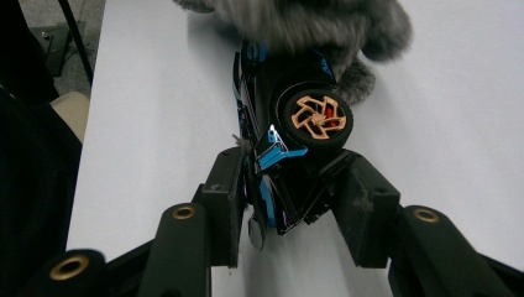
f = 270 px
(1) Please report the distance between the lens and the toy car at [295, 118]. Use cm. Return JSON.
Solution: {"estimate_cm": 8.0}
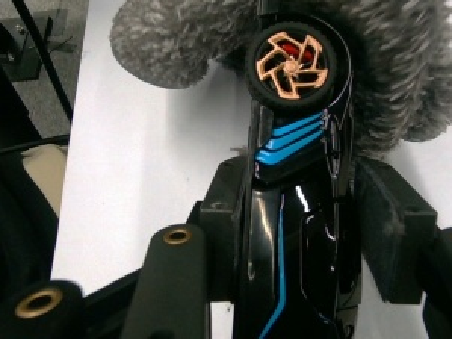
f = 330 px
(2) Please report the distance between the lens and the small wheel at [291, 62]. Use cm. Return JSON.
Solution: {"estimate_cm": 7.9}
